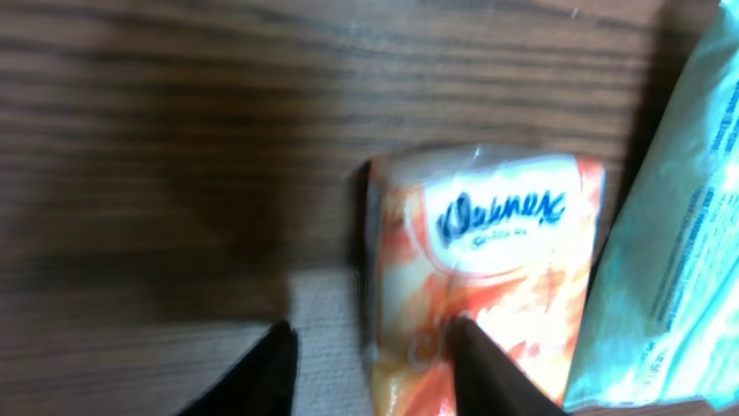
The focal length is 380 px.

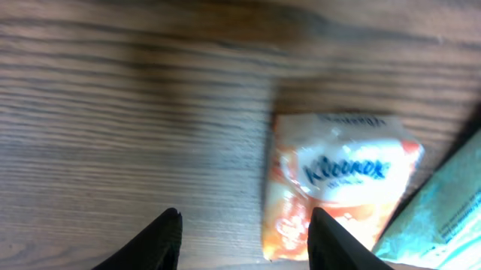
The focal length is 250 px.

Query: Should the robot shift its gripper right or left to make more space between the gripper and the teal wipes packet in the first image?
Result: left
